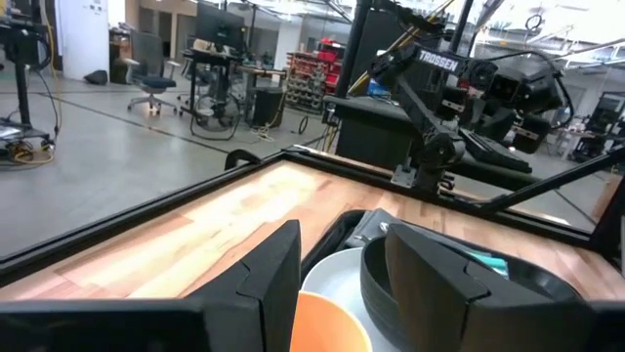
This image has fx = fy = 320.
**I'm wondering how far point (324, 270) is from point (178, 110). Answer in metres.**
5.42m

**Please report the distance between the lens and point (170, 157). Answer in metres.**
3.44m

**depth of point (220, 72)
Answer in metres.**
4.59m

